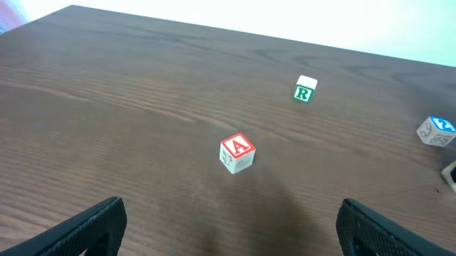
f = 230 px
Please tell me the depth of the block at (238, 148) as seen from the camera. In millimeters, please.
262 mm.
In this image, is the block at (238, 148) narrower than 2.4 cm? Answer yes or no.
No.
